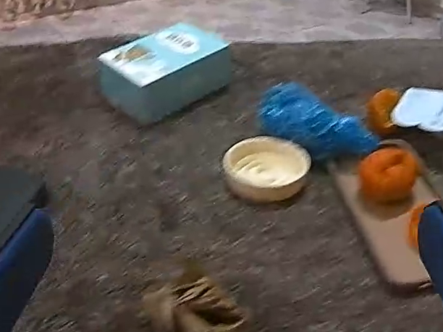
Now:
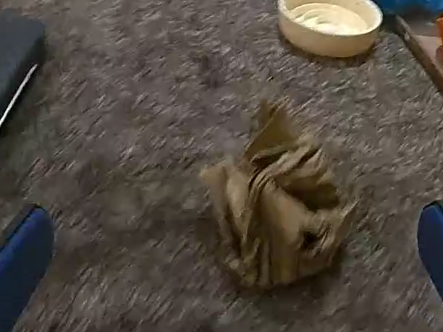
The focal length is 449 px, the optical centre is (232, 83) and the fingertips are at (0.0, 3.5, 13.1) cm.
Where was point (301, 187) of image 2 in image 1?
[201, 309]
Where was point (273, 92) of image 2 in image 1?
[213, 233]
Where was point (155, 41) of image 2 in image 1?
[128, 190]
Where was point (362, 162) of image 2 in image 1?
[269, 288]
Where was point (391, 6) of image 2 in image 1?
[322, 153]
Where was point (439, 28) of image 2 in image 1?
[360, 170]
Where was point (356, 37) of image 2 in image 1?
[283, 187]
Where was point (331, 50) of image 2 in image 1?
[263, 197]
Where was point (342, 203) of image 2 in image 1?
[235, 319]
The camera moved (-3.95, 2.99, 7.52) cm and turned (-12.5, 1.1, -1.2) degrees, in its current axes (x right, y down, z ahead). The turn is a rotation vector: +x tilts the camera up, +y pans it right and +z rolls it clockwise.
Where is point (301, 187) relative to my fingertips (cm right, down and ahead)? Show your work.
Match in image 1: (201, 309)
Lens distortion: large, but it has little effect on this depth
Without the rotation = (201, 309) rotated by (12.5, -1.1, 1.2) degrees = (192, 196)
Shift in x = 192 - 301 = -109 px
Pixels from centre = 192 - 232 = -40 px
Depth = (focal length * move right - pixels from centre * move ahead) / shift = (449 * (-3.95) - (-40) * 7.52) / (-109) = (-1773.55 - (-300.8)) / (-109) = -1472.75 / (-109) = 13.5 cm
Right of the camera = (x - centre x) * depth / focal length = (301 - 232) * 13.5 / 449 = 2.1 cm
Down from the camera = (y - centre y) * depth / focal length = (187 - 83) * 13.5 / 449 = 3.1 cm
Offset = (right, down, depth) - fingertips = (2.1, 3.1, 13.5) - (0.0, 3.5, 13.1) = (2.1, -0.4, 0.4) cm
Between the fingers? maybe
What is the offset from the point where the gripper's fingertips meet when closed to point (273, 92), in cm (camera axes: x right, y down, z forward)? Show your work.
Match in image 1: (213, 233)
Lens distortion: small
Without the rotation = (213, 233) rotated by (12.5, -1.1, 1.2) degrees = (203, 130)
Shift in x = 203 - 273 = -70 px
Pixels from centre = 203 - 232 = -29 px
Depth = (focal length * move right - pixels from centre * move ahead) / shift = (449 * (-3.95) - (-29) * 7.52) / (-70) = (-1773.55 - (-218.08)) / (-70) = -1555.47 / (-70) = 22.2 cm
Right of the camera = (x - centre x) * depth / focal length = (273 - 232) * 22.2 / 449 = 2.0 cm
Down from the camera = (y - centre y) * depth / focal length = (92 - 83) * 22.2 / 449 = 0.4 cm
Offset = (right, down, depth) - fingertips = (2.0, 0.4, 22.2) - (0.0, 3.5, 13.1) = (2.0, -3.1, 9.1) cm
Between the fingers? no
